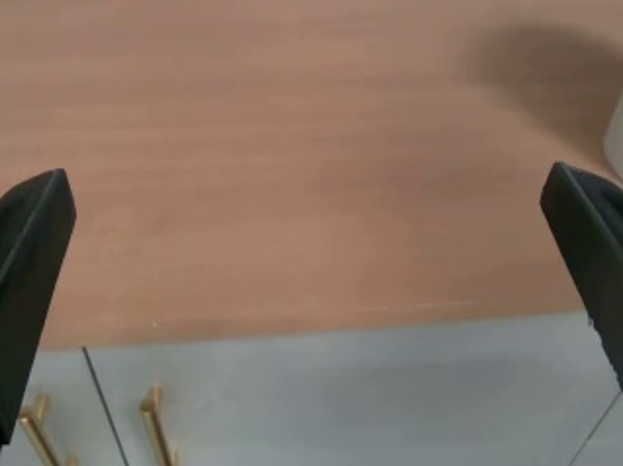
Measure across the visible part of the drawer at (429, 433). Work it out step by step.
Physical size ~ 38.2 cm
Edge pixels: (125, 456), (596, 421)
Size in the image = sqrt((596 - 125)**2 + (456 - 421)**2) = 472 px
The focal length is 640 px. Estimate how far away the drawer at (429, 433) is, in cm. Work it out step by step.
Distance from the camera = focal length * physical size / size in the image = 640 * 38.2 / 472 = 51.8 cm
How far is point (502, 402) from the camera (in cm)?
47.8
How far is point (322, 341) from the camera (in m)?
0.382
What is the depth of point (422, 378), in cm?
43.7
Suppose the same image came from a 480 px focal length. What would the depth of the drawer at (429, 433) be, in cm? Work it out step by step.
Distance from the camera = focal length * physical size / size in the image = 480 * 38.2 / 472 = 38.8 cm
